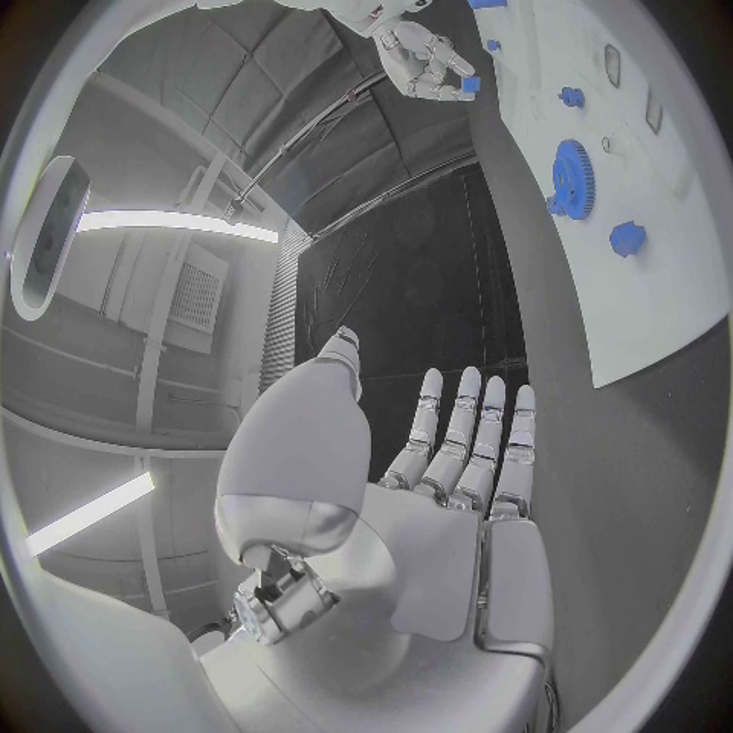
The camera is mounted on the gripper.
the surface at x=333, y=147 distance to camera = 0.85 m
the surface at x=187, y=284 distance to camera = 1.50 m
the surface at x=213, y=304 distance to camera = 1.79 m
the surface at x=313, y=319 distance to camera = 1.34 m
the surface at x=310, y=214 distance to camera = 1.27 m
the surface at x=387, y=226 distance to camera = 1.01 m
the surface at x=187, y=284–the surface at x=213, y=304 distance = 0.34 m
